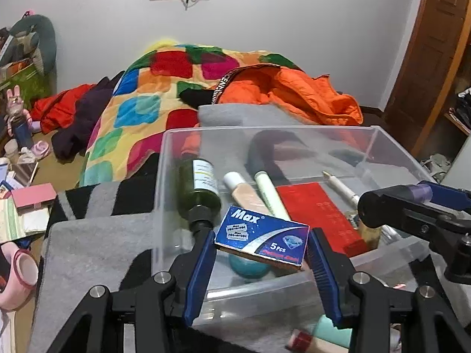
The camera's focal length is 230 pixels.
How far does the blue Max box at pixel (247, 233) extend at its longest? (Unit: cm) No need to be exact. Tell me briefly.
5 centimeters or so.
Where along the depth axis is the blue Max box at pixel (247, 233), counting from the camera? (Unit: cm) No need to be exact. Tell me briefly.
About 12 centimeters from the camera.
